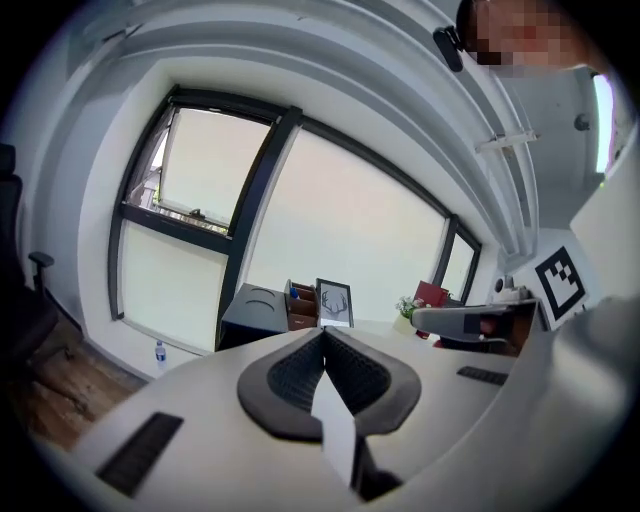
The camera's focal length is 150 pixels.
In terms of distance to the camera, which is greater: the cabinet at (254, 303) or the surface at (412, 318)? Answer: The cabinet at (254, 303) is farther.
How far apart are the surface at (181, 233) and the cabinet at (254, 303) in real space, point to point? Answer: approx 0.658 m
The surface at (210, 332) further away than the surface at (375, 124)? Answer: yes
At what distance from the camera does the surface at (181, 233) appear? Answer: The camera is 0.628 m from the surface at (181, 233).
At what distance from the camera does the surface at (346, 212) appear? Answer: Depth: 0.944 m.
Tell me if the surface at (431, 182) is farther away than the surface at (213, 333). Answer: yes
